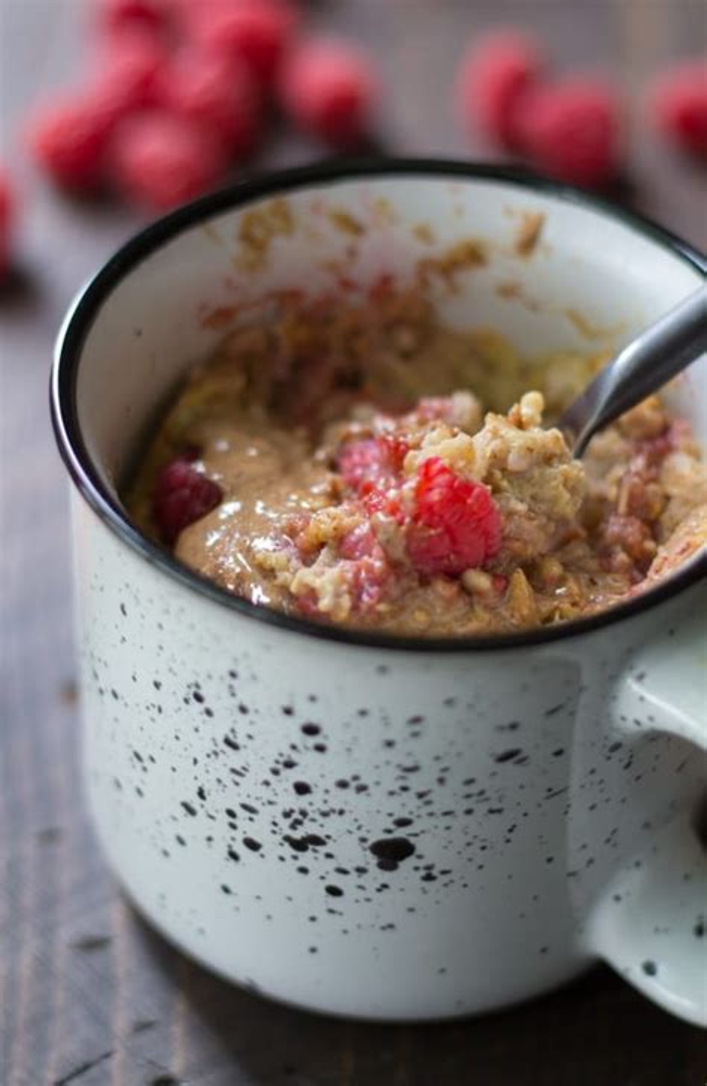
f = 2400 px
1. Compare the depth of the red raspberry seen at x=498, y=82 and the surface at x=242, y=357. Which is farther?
red raspberry seen at x=498, y=82
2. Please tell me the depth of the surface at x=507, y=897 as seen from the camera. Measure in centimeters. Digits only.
29.7
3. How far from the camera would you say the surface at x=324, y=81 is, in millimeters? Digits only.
448
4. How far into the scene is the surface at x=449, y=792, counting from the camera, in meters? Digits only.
0.281
